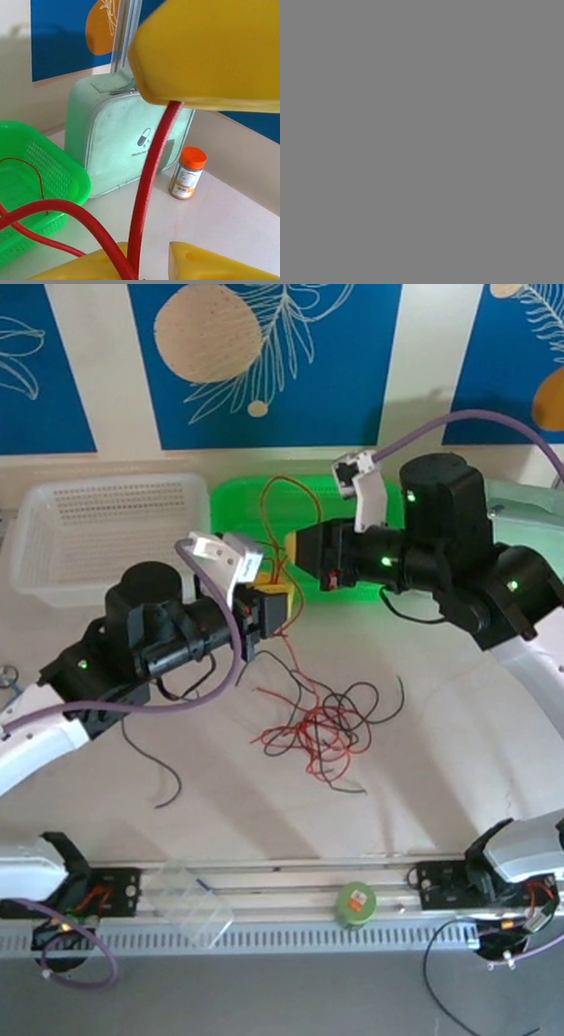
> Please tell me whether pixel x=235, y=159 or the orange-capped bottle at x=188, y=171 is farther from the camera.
pixel x=235, y=159
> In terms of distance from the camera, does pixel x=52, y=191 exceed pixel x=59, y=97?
Nope
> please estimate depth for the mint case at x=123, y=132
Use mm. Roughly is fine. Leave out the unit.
521
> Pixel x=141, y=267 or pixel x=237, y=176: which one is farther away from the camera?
pixel x=237, y=176
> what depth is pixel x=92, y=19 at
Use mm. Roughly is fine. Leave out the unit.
716
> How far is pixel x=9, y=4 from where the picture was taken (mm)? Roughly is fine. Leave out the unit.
544
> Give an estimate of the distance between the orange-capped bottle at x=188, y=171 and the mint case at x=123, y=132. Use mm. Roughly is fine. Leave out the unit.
163
